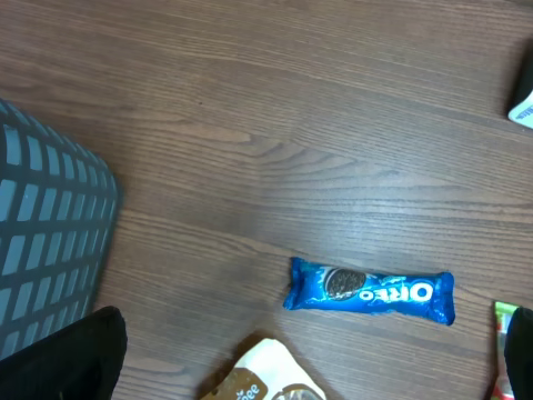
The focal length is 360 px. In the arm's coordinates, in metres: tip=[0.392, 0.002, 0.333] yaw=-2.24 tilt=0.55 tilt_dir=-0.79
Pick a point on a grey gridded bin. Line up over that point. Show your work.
Grey gridded bin: at (36, 188)
Spot straight below the gripper: (288, 253)
Offset right in the image ≈ -0.172 m
Offset up in the image ≈ 0.054 m
Image right, in the arm's axes = (cos(yaw), sin(yaw)) = (cos(-2.24), sin(-2.24)) = (-0.620, -0.784)
Image up, in the arm's axes = (-sin(yaw), cos(yaw)) = (0.784, -0.620)
Move = offset right * image right + offset up * image up = -0.172 * (-0.620, -0.784) + 0.054 * (0.784, -0.620) = (0.149, 0.101) m
New position = tip + move = (0.392, 0.002) + (0.149, 0.101) = (0.541, 0.103) m
Length of the move = sqrt(0.149^2 + 0.101^2) = 0.180 m
Lined up to begin with (within 0.02 m)? 0.180 >= 0.02, so no
